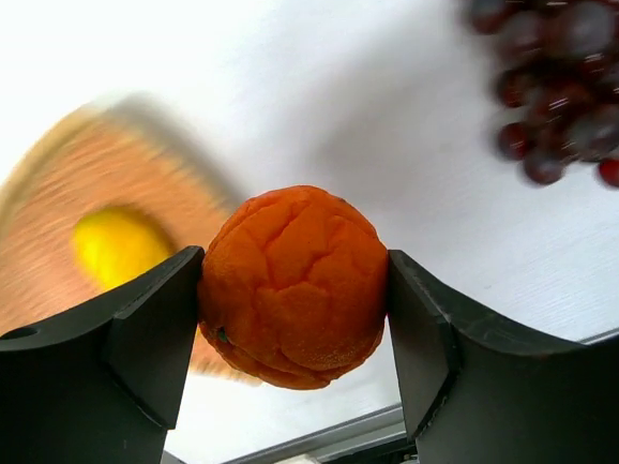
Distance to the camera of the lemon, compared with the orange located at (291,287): farther.
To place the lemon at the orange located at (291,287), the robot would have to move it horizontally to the right in the image.
